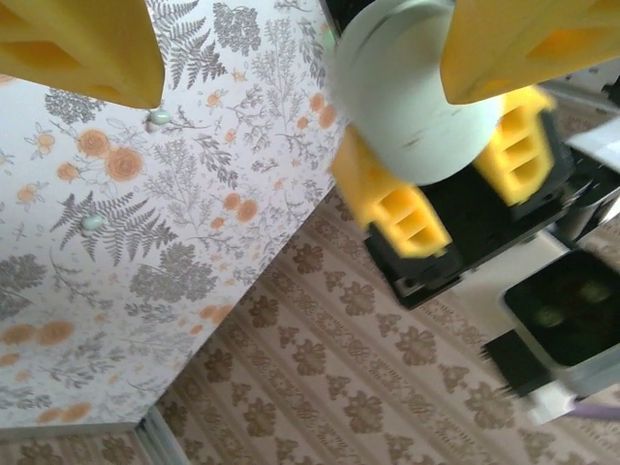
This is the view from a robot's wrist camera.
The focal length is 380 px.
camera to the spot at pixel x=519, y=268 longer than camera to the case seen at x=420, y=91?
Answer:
yep
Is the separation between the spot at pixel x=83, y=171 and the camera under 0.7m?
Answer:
yep
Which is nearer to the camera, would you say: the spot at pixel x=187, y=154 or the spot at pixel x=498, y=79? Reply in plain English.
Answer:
The spot at pixel x=498, y=79 is closest.
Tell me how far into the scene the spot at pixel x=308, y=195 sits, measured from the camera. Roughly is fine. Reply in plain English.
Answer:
It's roughly 0.70m from the lens.
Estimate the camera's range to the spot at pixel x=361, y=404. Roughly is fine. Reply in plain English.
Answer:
0.64m from the camera.
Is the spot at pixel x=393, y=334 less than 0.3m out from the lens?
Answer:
nope
